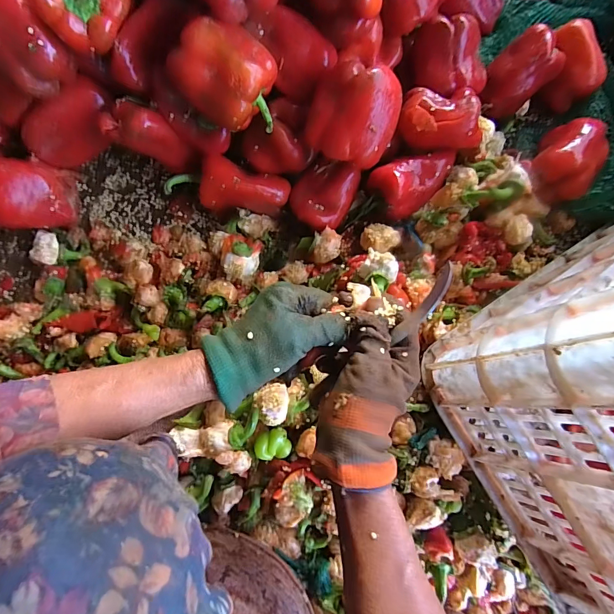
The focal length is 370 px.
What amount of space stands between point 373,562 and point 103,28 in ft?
1.602

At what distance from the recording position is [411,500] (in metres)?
0.401

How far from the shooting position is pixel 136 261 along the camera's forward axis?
473 mm

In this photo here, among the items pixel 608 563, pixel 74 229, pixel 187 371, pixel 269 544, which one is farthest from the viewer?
pixel 74 229

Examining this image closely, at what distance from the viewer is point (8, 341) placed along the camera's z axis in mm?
436

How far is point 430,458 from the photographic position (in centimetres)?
39.5

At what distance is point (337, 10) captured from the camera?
34.4 cm

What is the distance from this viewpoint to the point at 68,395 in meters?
0.236

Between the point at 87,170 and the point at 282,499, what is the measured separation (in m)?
0.471

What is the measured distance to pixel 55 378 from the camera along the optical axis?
0.243m

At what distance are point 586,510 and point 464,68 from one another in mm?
447

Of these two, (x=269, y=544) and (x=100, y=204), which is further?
(x=100, y=204)

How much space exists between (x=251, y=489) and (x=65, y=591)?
0.339m

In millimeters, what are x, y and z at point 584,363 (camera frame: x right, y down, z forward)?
(180, 37, 242)

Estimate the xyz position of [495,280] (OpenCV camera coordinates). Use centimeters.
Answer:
(24.3, -3.4, 48.0)

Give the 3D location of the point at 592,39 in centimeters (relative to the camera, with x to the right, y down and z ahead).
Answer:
(33.4, -31.3, 43.7)

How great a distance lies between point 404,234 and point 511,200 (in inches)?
5.05

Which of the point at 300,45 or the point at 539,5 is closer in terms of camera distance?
the point at 300,45

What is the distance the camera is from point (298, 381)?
1.427 ft

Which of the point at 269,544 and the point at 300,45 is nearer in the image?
the point at 300,45

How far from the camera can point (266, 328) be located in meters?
0.273

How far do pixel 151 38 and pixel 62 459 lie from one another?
0.406m

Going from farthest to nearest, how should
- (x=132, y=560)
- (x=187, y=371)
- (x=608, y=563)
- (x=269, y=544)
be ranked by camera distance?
(x=269, y=544), (x=608, y=563), (x=187, y=371), (x=132, y=560)
